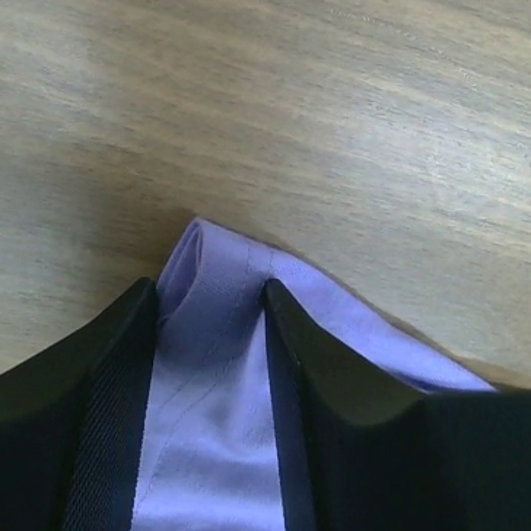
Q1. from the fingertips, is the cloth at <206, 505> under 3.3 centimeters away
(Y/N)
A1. N

